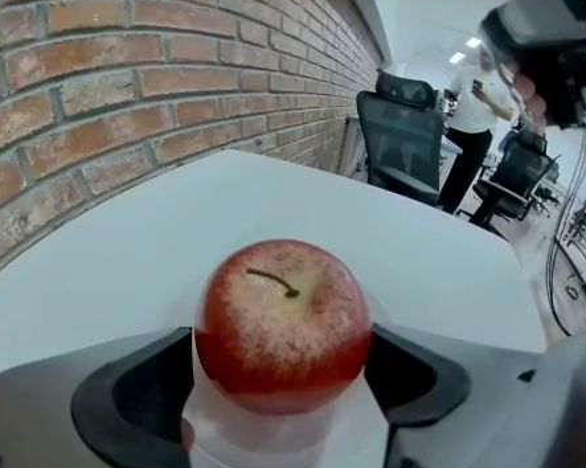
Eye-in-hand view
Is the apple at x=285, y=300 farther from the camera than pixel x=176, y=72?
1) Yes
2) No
2)

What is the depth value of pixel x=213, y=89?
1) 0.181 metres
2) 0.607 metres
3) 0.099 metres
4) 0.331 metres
4)

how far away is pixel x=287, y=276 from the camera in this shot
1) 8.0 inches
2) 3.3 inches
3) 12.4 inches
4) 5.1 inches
2)

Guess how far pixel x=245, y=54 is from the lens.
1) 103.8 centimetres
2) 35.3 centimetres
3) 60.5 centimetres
2)

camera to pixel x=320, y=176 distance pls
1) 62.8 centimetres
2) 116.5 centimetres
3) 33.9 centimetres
3)

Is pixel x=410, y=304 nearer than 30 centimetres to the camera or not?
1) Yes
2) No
1)

